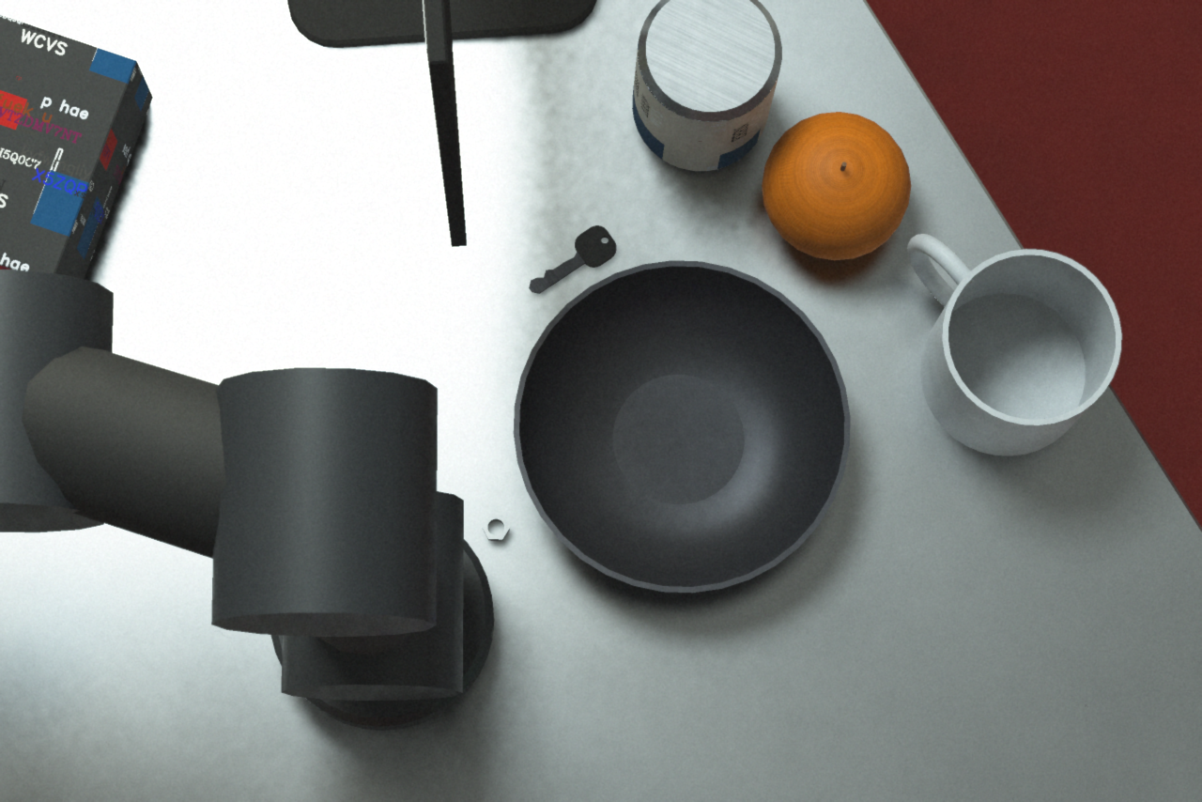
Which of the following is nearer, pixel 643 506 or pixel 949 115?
pixel 643 506

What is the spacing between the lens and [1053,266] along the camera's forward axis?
163.9 centimetres

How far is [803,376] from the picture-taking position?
1687 mm

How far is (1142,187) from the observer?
2532 millimetres

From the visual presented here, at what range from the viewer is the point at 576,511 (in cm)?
167.6

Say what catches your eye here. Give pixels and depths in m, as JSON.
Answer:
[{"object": "can", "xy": [705, 80], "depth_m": 1.623}, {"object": "bowl", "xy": [682, 426], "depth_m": 1.699}]

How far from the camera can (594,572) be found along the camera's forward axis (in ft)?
5.538

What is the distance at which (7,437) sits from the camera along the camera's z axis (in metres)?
1.281

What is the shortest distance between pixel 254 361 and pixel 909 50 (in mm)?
982

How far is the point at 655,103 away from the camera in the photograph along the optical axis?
1635mm

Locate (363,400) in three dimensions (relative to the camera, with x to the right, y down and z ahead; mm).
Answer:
(-92, 0, 1239)

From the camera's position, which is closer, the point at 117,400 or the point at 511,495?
the point at 117,400

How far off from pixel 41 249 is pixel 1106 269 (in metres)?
1.116

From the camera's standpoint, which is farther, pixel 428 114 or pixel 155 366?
pixel 428 114

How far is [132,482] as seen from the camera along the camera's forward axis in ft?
4.158

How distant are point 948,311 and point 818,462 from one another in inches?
4.54

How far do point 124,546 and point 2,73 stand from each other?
255 millimetres

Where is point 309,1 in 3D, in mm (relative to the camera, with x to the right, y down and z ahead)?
(-158, -217, 1731)
